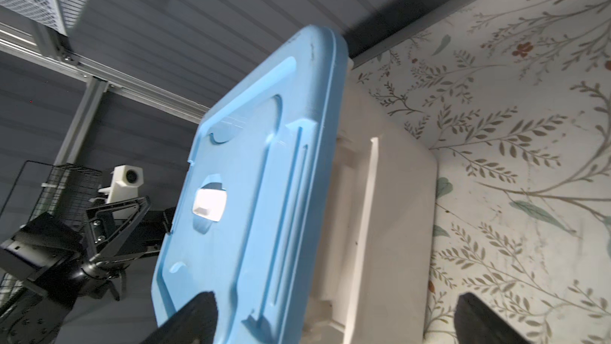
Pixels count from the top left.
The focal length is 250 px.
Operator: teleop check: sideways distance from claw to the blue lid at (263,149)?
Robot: Approximately 4.7 cm left.
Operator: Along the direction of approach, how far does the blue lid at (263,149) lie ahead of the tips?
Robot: Still 9.5 cm.
